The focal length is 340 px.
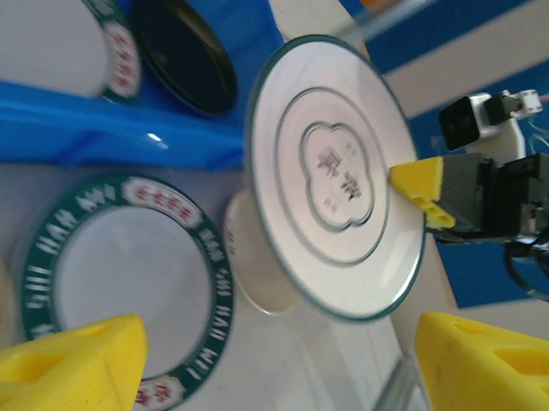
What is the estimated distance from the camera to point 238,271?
1.182 feet

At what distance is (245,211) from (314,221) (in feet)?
0.707

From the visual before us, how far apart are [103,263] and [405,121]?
10.19 inches

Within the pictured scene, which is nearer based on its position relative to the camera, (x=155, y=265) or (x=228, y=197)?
(x=155, y=265)

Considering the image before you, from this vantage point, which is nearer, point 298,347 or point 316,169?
point 316,169

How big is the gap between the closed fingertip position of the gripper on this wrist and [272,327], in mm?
307

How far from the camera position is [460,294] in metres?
0.687

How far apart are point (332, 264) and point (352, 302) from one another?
0.080 feet

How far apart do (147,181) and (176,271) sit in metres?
0.081

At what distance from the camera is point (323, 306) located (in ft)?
0.576

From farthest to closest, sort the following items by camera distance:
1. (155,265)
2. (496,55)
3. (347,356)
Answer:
(496,55)
(347,356)
(155,265)

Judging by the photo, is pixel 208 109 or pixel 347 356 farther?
pixel 347 356

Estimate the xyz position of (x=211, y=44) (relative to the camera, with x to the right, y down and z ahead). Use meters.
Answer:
(-0.080, -0.202, 0.422)

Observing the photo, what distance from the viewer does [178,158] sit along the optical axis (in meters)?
0.307

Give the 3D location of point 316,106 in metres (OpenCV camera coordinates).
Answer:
(0.026, -0.062, 0.211)

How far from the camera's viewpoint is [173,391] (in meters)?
0.245

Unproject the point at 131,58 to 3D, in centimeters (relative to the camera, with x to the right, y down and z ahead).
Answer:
(-13.0, -13.3, 30.3)

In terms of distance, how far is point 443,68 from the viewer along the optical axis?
69.1cm

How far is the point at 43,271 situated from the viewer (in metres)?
0.204

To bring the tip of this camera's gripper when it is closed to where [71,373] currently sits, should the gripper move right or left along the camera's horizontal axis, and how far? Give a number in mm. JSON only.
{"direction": "left", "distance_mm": 40}

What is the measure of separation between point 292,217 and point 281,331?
256 millimetres

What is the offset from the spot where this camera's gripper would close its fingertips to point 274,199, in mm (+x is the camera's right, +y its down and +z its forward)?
(-2, -37, 77)

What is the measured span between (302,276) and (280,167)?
0.058 meters

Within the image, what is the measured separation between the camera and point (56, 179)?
0.239 m

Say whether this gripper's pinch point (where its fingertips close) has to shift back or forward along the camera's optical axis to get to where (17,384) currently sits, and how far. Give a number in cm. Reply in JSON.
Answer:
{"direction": "back", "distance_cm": 3.4}

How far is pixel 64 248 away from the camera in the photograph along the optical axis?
0.221 meters

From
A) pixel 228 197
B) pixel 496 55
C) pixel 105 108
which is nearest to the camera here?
pixel 105 108
